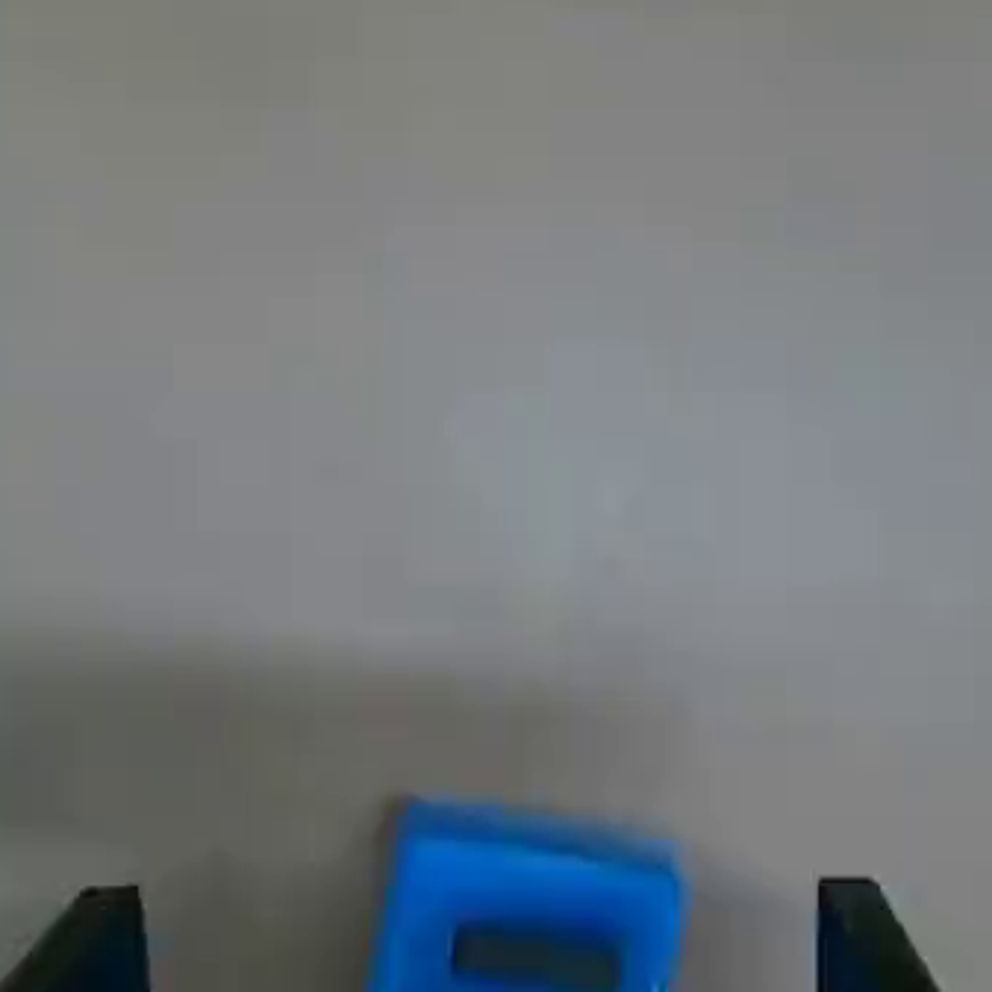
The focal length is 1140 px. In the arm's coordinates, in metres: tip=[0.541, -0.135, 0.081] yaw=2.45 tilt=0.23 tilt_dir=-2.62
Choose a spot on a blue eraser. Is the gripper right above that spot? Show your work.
Blue eraser: at (528, 955)
Where the gripper would land: (485, 824)
Gap right in the image: about 0.007 m
Gap up in the image: about -0.020 m
Image right, in the arm's axes = (cos(yaw), sin(yaw)) = (cos(2.45), sin(2.45)) = (-0.770, 0.638)
Image up, in the arm's axes = (-sin(yaw), cos(yaw)) = (-0.638, -0.770)
Move = gap right * image right + gap up * image up = 0.007 * (-0.770, 0.638) + (-0.020) * (-0.638, -0.770) = (0.007, 0.020) m
Target = tip + move = (0.541, -0.135) + (0.007, 0.020) = (0.548, -0.115) m
Length of the move = sqrt(0.007^2 + 0.020^2) = 0.021 m
Lined up (within 0.02 m)? 0.021 >= 0.02, so no
